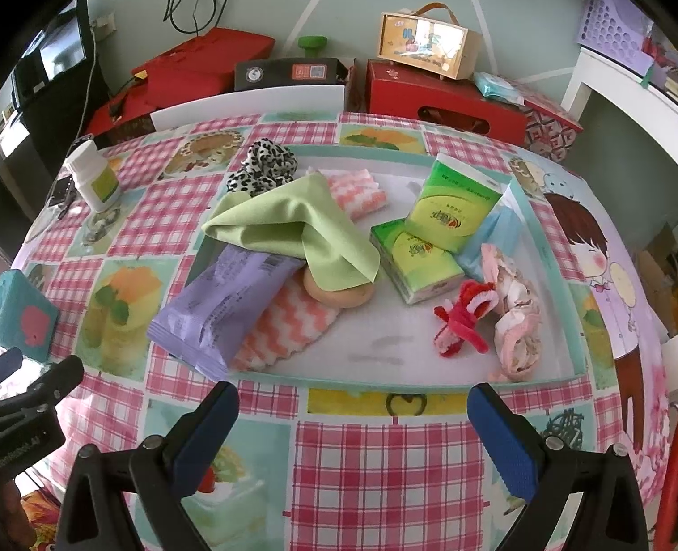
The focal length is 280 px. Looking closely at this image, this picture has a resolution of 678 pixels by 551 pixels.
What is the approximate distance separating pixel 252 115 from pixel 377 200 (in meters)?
0.30

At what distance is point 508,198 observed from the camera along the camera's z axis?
26.7 cm

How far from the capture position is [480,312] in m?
0.16

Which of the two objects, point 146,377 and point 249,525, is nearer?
point 249,525

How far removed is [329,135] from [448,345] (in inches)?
11.97

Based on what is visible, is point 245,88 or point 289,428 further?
point 245,88

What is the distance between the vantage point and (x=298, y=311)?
7.08 inches

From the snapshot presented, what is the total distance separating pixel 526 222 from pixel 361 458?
0.875 ft

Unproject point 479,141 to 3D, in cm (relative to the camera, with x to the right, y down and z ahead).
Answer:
(21.6, -21.7, 35.7)

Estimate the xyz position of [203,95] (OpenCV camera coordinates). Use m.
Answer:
(-0.261, -0.352, 0.398)

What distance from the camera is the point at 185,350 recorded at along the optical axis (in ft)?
0.42

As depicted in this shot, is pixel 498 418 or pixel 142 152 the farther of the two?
pixel 142 152

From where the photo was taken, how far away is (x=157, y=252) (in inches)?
9.02

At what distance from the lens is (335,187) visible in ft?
0.79

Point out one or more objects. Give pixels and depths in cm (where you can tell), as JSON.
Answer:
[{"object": "leopard-print scrunchie", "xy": [265, 165], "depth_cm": 23.7}, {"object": "shallow teal-rimmed tray", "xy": [391, 382]}, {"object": "red pipe-cleaner bow", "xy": [462, 319], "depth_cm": 15.5}, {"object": "green cloth", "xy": [292, 225], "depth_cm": 17.8}, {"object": "purple packet", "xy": [221, 301], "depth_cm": 13.9}]

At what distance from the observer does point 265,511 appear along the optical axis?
0.12 metres

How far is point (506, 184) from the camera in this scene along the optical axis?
26.7 cm

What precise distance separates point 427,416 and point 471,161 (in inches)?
12.76
